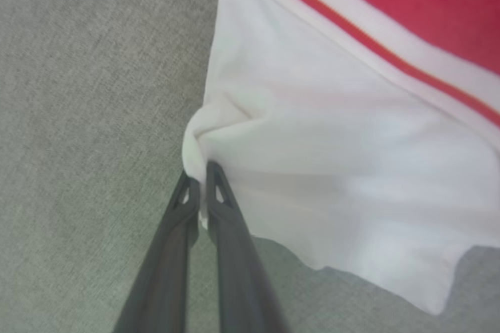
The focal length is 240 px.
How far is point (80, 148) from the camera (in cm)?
12.1
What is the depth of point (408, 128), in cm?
8.6
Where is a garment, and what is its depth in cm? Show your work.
Location: (366, 133)
Edge pixels: (297, 255), (420, 37)
Span in pixels = sqrt((420 - 297)**2 + (255 - 37)**2) = 250 px
Physical span ~ 9.6 cm
Depth = focal length * physical span / span in pixels = 240 * 9.6 / 250 = 9.2 cm
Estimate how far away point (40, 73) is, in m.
0.12
